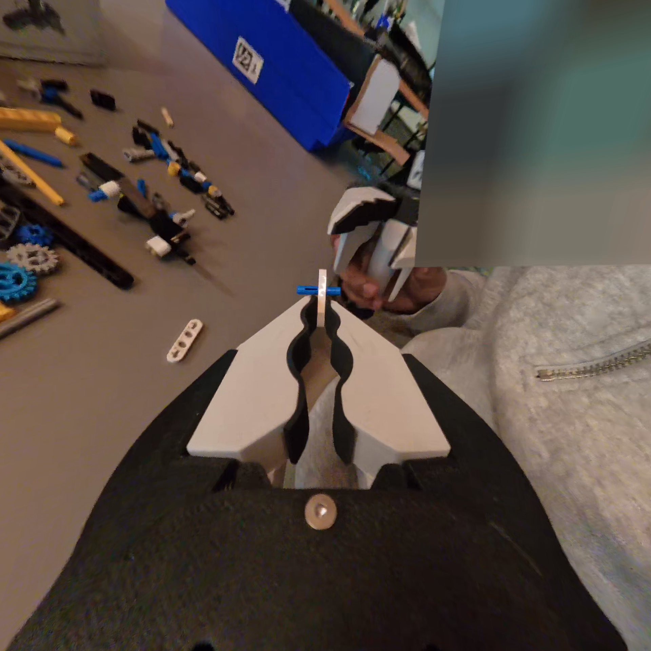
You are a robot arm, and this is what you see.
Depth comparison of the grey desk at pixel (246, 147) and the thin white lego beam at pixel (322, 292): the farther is the grey desk.
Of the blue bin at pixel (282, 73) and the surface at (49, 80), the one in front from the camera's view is the surface at (49, 80).
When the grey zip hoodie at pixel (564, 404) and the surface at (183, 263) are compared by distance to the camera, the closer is the grey zip hoodie at pixel (564, 404).
